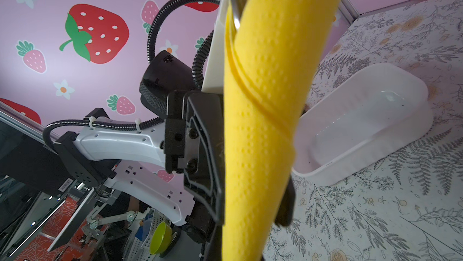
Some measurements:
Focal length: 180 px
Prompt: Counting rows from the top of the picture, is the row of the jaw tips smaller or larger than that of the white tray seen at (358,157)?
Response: Larger.

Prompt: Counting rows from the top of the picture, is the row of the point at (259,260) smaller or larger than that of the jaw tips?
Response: Larger.

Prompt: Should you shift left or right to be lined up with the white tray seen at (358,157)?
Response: Right.

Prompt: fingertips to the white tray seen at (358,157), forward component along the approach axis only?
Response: 18.3 cm.

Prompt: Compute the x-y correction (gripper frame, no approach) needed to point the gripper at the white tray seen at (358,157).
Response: 20.8 cm right, 9.9 cm down.

